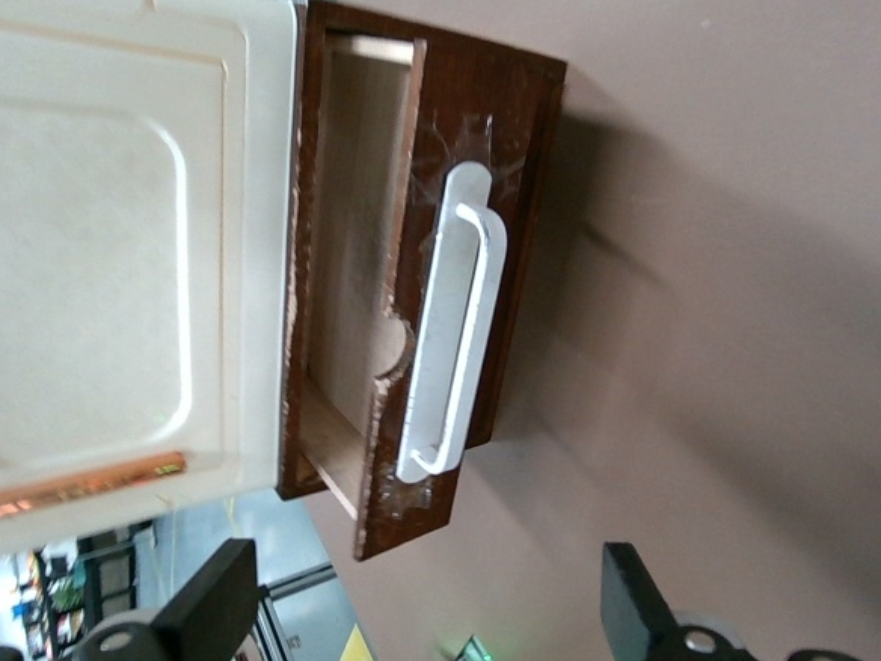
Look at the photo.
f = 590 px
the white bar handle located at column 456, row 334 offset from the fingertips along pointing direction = 20 cm
